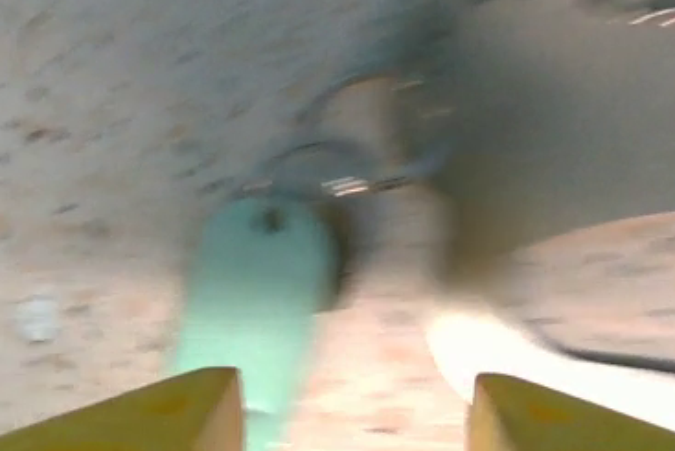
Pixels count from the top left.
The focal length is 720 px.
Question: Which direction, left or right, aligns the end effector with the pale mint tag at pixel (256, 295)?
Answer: Left.

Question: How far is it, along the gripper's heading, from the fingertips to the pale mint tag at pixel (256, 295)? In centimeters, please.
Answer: Roughly 3.0 centimeters.

